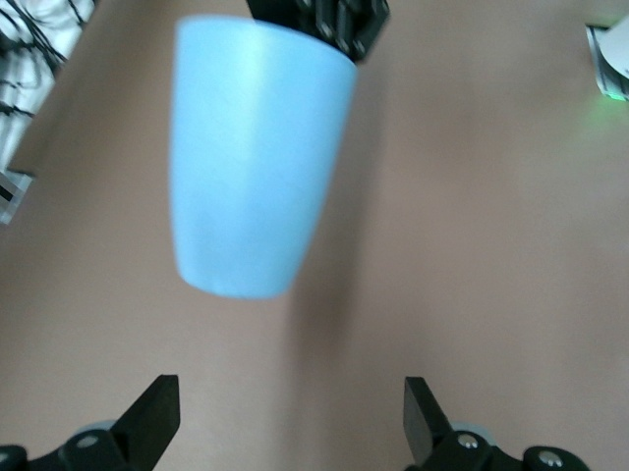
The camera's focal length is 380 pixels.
### Give me the in-plane correction for aiming the gripper at the light-blue cup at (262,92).
1.3 centimeters to the left, 12.4 centimeters up

### How far ahead of the fingertips, along the gripper's axis, is the light-blue cup?
0.6 centimeters

